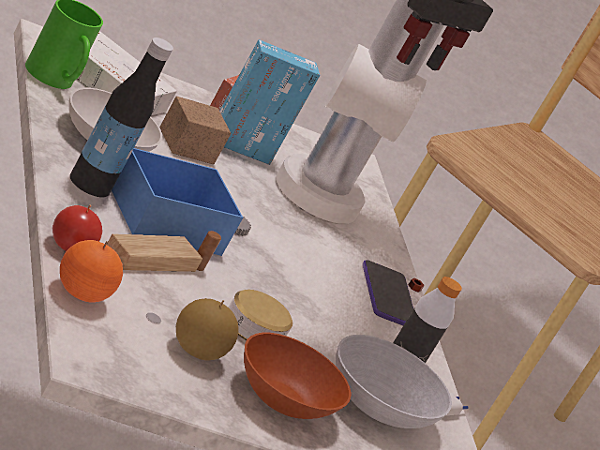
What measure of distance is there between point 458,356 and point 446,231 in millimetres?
568

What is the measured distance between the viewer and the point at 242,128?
3.30 metres

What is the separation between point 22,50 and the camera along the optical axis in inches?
128.82

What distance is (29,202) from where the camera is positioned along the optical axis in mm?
2923

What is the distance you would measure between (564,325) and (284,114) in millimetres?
1794

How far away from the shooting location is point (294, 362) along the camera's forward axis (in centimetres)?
281.4

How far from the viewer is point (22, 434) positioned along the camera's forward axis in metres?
3.57

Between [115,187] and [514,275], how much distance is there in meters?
2.16

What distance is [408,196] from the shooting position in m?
4.23

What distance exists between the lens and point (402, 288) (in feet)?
10.45

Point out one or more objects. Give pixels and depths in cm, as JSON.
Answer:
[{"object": "cylinder", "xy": [208, 248], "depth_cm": 293.2}]

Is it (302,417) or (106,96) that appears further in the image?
(106,96)

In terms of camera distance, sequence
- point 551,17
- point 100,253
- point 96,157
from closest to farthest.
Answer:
1. point 100,253
2. point 96,157
3. point 551,17

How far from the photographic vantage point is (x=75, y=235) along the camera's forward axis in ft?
9.14

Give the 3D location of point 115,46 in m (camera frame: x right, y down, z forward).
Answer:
(-0.277, -0.269, 3.329)

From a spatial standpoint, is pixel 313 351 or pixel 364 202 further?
pixel 364 202

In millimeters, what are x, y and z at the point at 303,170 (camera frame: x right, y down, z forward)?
(5, -82, 3290)

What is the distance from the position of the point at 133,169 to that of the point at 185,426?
19.13 inches
